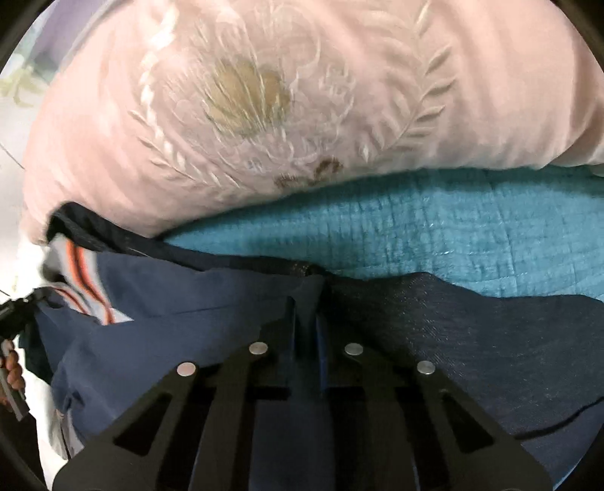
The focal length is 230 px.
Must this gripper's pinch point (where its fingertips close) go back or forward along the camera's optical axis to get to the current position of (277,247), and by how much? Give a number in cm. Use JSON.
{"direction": "forward", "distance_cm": 2.5}

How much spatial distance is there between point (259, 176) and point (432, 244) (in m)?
0.104

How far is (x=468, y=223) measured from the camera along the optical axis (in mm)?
119

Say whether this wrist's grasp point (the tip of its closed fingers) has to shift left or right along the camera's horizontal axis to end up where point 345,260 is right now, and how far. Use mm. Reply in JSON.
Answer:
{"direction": "right", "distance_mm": 24}

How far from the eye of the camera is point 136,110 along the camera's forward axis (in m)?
0.081

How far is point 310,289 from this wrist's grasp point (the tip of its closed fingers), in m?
0.021

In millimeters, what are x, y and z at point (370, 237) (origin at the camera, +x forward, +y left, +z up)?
(134, -40, 5)

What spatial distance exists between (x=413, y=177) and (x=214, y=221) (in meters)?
0.158

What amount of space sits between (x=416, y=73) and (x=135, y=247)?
233 millimetres

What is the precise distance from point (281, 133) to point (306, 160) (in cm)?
1.8

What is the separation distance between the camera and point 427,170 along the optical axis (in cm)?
13.9

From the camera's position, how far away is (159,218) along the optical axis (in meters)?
0.143

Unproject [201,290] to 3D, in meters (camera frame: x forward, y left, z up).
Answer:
(0.153, 0.072, -0.031)

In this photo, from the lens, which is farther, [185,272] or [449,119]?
[185,272]

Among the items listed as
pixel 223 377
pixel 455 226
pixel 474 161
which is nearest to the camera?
pixel 223 377

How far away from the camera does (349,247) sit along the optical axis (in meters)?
0.137

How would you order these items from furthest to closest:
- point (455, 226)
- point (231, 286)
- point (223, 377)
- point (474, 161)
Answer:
1. point (231, 286)
2. point (455, 226)
3. point (474, 161)
4. point (223, 377)

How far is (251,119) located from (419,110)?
0.213ft

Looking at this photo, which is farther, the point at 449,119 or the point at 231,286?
the point at 231,286

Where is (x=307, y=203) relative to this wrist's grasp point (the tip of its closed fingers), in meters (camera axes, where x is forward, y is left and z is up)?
(0.030, -0.002, 0.066)

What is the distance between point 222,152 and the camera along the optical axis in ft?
0.314

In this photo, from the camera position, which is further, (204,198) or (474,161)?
(204,198)

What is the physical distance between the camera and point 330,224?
5.77 inches

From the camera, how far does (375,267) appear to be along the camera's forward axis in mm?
127

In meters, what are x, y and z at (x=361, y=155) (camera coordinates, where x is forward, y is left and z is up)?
(0.096, -0.026, 0.041)

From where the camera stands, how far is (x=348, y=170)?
0.108 m

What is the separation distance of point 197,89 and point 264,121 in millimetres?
32
